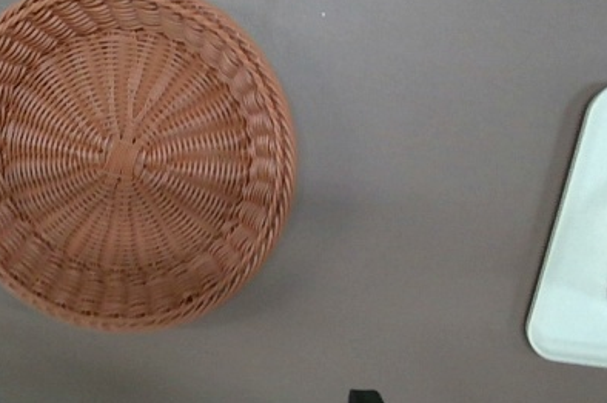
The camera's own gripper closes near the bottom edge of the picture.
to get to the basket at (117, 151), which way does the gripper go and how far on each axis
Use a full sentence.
Shift 8 cm to the left, 4 cm up and 38 cm forward.

